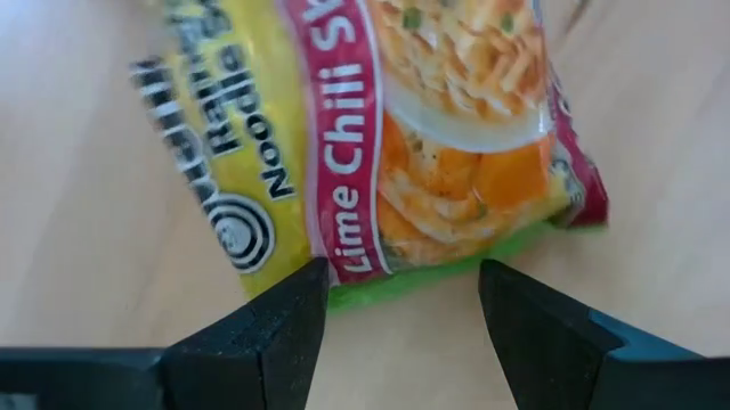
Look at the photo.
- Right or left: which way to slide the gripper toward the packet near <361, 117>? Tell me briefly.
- Compared with the jaws, the packet near <361, 117> is off to the left.
